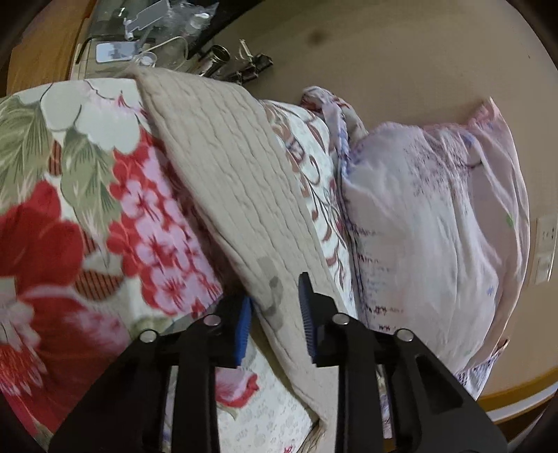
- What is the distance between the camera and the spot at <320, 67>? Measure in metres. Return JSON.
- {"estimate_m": 0.384}
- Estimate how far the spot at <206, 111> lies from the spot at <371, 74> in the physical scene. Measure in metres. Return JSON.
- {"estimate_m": 0.427}
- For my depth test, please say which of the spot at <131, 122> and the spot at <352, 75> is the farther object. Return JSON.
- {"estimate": "spot at <352, 75>"}
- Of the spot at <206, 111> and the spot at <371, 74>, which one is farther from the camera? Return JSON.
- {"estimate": "spot at <371, 74>"}
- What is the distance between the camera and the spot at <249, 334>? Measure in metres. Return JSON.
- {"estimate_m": 0.119}
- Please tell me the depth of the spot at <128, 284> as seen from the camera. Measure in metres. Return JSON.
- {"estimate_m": 0.071}
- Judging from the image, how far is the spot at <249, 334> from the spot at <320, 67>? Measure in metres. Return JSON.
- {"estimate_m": 0.524}
